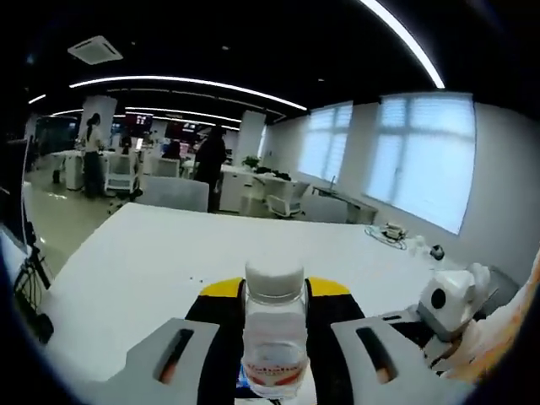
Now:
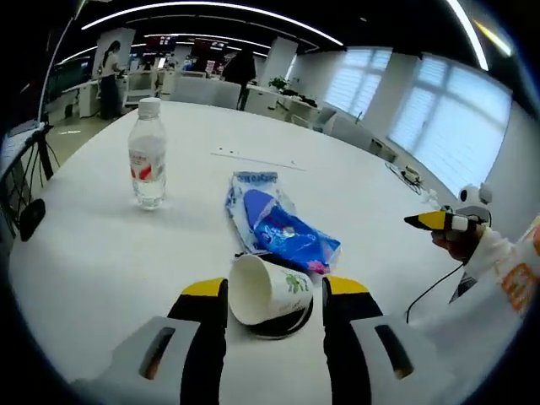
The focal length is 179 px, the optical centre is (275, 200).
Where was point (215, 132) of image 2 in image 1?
[186, 253]
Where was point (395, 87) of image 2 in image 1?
[361, 141]
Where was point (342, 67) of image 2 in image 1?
[310, 132]
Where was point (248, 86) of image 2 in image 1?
[222, 169]
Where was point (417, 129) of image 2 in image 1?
[390, 177]
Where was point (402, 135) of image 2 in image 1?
[377, 188]
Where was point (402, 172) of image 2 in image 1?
[384, 232]
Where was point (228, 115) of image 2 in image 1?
[198, 223]
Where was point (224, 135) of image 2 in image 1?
[194, 256]
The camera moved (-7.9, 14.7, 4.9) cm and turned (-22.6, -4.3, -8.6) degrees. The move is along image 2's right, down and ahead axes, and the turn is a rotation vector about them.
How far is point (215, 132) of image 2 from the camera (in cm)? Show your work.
In image 1: (186, 253)
Lens distortion: too large to triangulate
Depth by eye ≈ 57.2 cm
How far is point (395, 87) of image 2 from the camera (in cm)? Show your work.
In image 1: (361, 141)
Lens distortion: too large to triangulate
Depth by eye ≈ 202.4 cm
